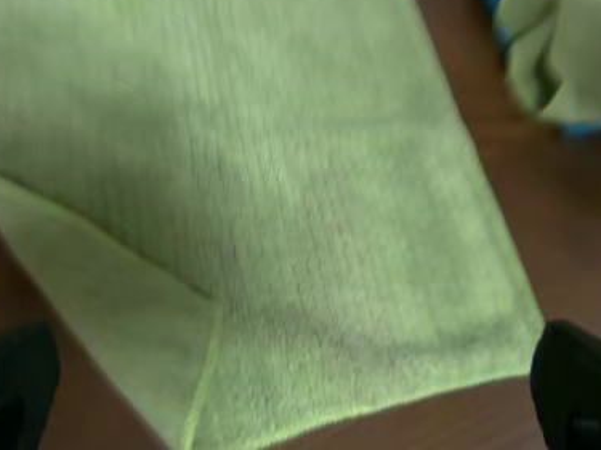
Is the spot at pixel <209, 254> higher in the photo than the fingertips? Yes.
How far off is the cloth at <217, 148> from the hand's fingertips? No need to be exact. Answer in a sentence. From the end effector fingertips to the cloth at <217, 148> it is 8 inches.
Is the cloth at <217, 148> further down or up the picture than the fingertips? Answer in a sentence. In the picture, the cloth at <217, 148> appears further up.
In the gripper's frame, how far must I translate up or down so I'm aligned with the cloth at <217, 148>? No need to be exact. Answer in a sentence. For the arm to point straight at the cloth at <217, 148>, its up/down shift in the gripper's frame is 2 inches down.
